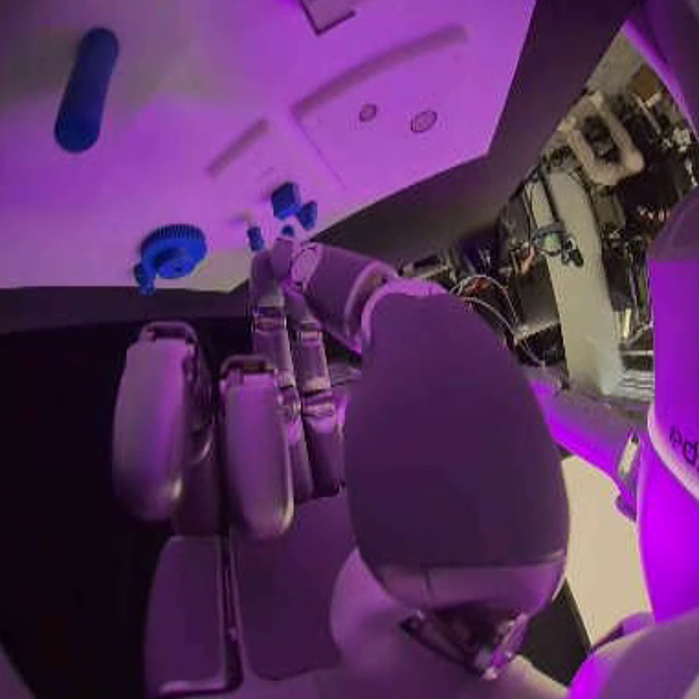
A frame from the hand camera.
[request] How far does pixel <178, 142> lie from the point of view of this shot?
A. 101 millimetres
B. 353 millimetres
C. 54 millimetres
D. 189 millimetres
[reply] A.
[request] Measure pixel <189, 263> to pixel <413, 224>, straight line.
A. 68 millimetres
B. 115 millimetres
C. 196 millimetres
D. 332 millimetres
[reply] D.
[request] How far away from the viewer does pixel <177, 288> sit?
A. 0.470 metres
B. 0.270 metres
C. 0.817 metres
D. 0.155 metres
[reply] B.
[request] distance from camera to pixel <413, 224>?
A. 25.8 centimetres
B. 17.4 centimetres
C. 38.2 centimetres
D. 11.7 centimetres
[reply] C.
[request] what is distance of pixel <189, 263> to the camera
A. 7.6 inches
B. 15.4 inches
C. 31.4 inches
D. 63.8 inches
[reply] A.
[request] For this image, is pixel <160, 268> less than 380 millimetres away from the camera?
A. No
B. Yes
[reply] B.
